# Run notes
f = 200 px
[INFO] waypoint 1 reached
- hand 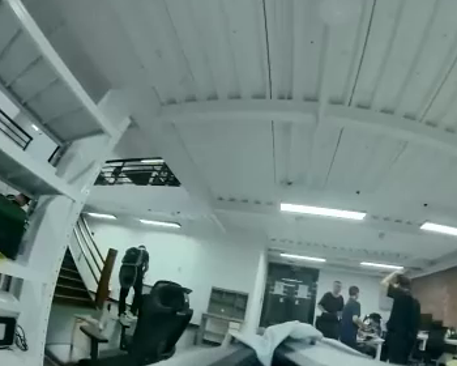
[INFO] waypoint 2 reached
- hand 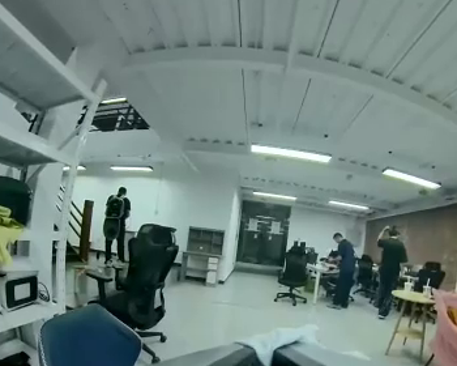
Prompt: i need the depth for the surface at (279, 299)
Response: 310 cm

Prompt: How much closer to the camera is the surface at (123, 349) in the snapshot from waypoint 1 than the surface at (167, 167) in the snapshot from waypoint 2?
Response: 328 cm

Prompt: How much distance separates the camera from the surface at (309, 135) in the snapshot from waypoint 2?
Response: 288 cm

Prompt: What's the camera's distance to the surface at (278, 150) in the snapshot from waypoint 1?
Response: 228 cm

